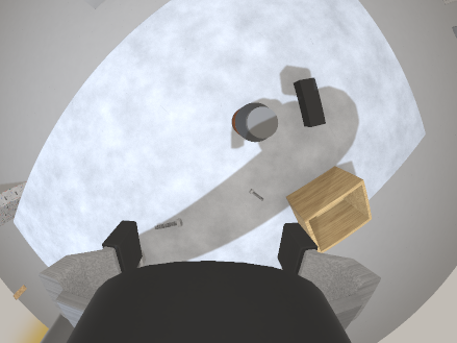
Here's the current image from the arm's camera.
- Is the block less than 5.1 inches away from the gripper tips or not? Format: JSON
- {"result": false}
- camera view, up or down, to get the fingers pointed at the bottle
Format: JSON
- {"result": "up"}
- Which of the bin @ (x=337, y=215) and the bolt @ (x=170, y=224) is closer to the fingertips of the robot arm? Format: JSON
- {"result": "bolt"}
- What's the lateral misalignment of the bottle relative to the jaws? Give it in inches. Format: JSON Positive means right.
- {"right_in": 1.7}
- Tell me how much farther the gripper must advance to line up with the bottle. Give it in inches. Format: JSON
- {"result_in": 3.6}
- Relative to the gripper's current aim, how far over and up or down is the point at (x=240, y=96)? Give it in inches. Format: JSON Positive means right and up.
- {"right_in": 1.9, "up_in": 4.3}
